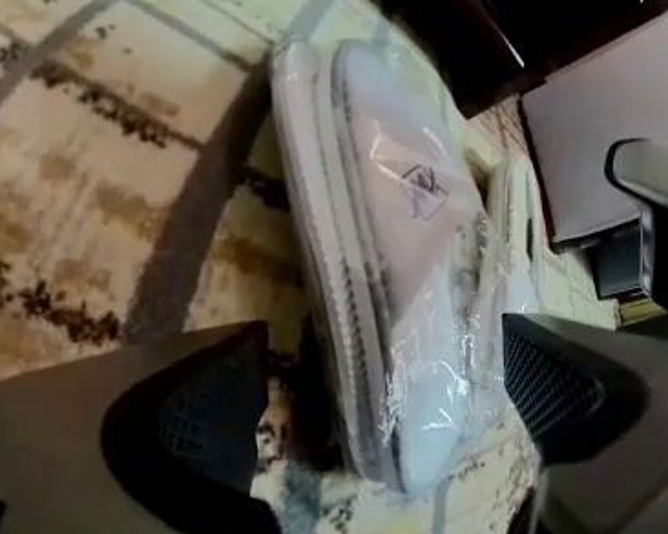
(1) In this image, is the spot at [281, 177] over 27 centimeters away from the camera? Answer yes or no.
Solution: no
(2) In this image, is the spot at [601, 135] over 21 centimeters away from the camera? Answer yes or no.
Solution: yes
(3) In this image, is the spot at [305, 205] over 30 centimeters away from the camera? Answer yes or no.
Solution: no
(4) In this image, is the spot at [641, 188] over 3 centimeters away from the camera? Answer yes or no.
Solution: yes
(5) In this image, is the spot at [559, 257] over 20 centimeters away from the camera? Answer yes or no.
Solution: yes
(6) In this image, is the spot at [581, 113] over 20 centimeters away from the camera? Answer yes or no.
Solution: yes
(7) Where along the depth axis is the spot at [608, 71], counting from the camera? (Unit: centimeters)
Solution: ~36.7 centimeters
